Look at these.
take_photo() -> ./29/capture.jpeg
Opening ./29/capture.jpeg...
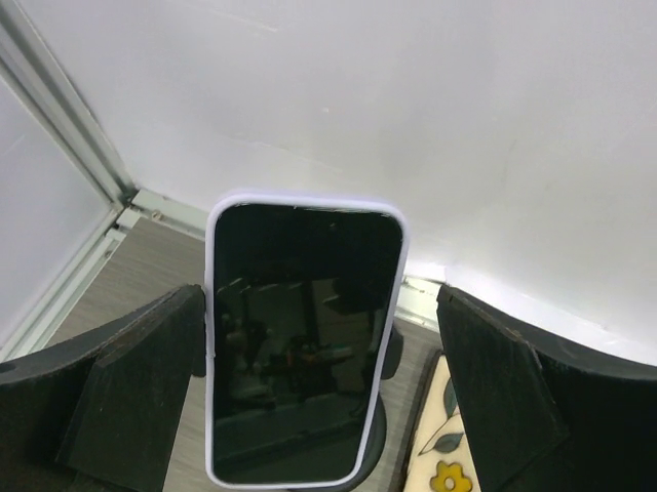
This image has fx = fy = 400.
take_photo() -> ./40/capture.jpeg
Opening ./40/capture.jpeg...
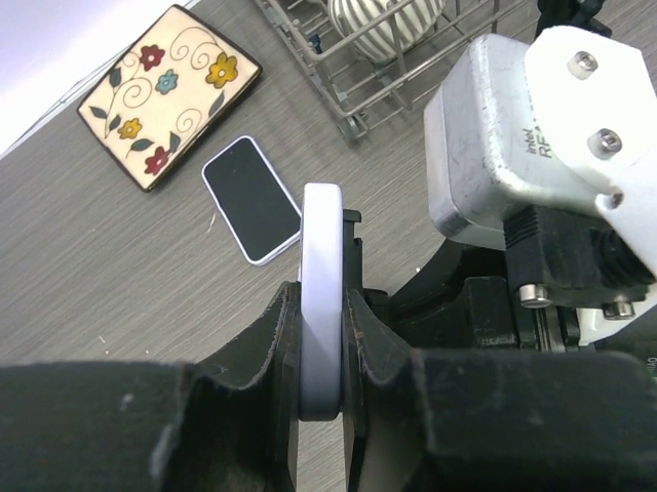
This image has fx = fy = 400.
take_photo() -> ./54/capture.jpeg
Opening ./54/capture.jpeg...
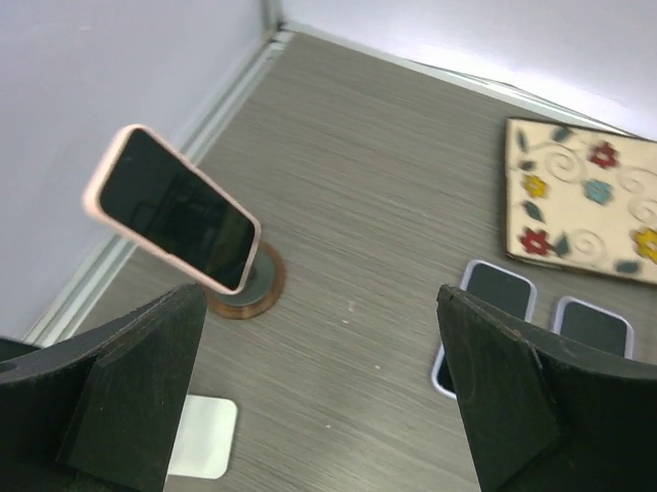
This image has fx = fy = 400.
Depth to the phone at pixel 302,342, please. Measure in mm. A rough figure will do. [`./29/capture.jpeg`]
161 mm

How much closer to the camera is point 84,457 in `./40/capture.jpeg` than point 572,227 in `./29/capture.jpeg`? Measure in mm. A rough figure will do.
249 mm

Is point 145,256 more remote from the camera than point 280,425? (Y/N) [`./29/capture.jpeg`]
Y

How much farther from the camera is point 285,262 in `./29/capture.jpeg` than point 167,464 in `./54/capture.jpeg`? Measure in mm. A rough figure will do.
29 mm

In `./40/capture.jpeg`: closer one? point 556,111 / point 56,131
point 556,111

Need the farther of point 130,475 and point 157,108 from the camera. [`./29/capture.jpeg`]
point 157,108

